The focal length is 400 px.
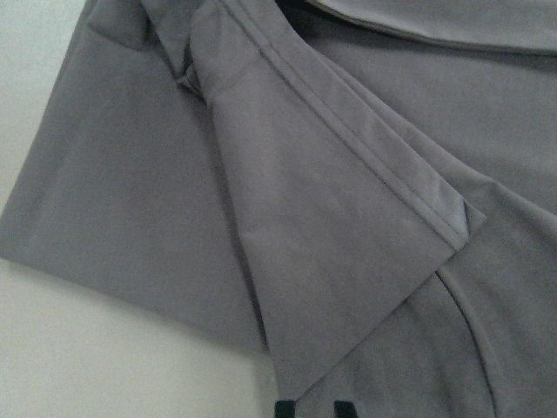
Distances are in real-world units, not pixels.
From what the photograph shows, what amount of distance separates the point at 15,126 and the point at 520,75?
0.279 m

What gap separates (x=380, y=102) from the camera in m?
0.212

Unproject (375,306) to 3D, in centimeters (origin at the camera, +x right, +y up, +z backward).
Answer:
(4.5, -4.6, -18.8)

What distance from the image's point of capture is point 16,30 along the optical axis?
0.241 m

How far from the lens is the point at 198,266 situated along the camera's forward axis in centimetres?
20.4

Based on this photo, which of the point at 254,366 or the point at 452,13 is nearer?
the point at 254,366

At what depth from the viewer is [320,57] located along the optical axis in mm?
220

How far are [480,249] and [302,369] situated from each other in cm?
10.1

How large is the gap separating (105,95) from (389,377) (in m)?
0.208

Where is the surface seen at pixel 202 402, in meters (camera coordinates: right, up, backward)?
(-0.037, -0.093, -0.191)

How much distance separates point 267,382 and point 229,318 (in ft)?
0.115

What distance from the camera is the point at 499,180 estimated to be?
0.657 ft

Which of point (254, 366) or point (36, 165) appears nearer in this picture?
point (254, 366)

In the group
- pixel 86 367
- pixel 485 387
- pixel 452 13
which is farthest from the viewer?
pixel 452 13

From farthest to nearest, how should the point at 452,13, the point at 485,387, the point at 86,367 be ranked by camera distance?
the point at 452,13
the point at 86,367
the point at 485,387

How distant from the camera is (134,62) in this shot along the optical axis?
230mm

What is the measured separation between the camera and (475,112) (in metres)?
0.208

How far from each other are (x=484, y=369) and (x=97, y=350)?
0.182 m

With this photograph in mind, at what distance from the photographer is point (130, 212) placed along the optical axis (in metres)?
0.212

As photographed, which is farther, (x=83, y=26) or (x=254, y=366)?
(x=83, y=26)

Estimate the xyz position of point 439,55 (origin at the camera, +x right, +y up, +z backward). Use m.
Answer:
(0.086, 0.082, -0.216)

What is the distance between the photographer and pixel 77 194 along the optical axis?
0.216m

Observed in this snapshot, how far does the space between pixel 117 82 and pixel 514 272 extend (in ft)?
0.750
